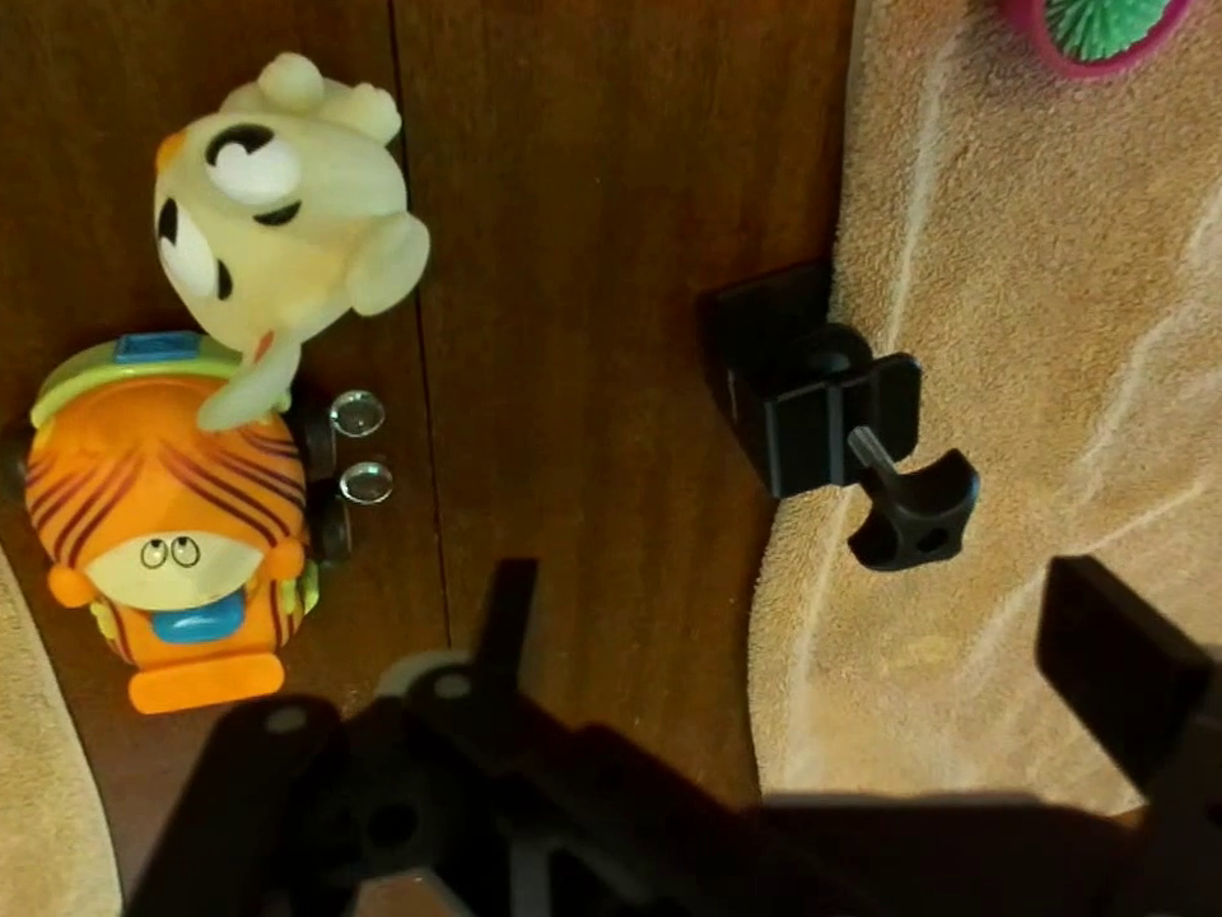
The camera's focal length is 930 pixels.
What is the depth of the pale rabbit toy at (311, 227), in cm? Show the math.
Real span ≈ 5.2 cm
Opposite edges: (161, 262), (404, 206)
Span in pixels = √((404 − 161)² + (262 − 206)²) = 249 px
Depth = focal length × real span ÷ span in pixels = 930 × 5.2 ÷ 249 = 19.4 cm
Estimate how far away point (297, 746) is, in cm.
10.2
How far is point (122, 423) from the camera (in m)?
0.265
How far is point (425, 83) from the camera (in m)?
0.272
